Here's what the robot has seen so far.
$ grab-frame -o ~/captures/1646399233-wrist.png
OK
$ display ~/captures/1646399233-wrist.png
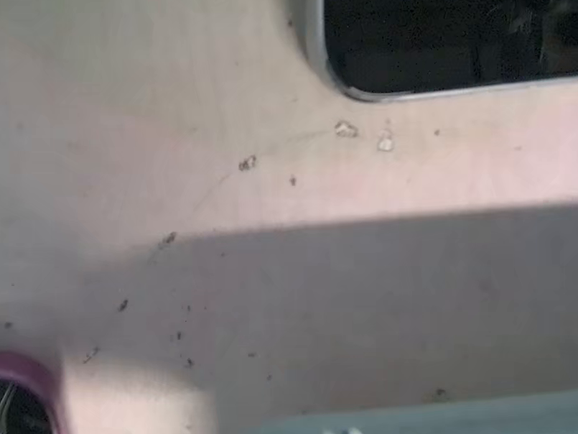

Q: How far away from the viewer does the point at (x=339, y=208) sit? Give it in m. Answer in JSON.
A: {"value_m": 0.106}
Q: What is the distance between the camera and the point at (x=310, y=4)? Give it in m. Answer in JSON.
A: {"value_m": 0.088}
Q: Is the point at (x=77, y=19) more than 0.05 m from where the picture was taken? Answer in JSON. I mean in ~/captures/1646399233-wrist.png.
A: {"value": true}
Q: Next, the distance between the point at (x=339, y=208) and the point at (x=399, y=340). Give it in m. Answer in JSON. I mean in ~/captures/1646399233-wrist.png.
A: {"value_m": 0.037}
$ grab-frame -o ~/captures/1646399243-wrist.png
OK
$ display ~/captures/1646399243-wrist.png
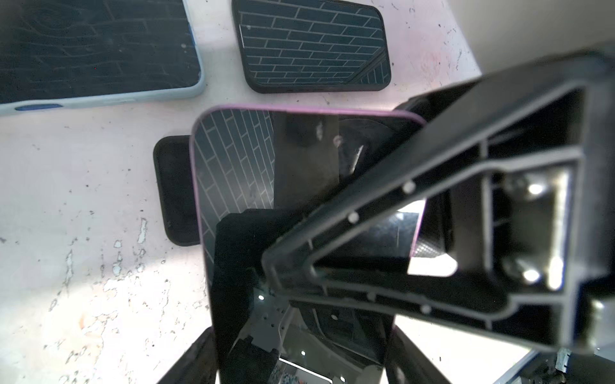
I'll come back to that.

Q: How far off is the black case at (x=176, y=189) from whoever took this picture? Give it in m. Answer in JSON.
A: {"value_m": 0.152}
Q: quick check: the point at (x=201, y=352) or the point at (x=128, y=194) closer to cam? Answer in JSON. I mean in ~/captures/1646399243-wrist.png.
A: {"value": "point at (x=201, y=352)"}
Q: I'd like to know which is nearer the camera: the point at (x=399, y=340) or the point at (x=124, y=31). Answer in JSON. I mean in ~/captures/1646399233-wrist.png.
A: {"value": "point at (x=124, y=31)"}
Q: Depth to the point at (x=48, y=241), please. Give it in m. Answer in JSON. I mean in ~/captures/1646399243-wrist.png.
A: {"value_m": 0.136}
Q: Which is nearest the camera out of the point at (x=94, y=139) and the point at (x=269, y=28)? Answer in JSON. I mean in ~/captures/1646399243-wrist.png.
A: {"value": "point at (x=94, y=139)"}
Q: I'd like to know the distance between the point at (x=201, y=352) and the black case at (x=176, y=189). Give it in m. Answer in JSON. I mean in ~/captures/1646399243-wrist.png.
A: {"value_m": 0.113}
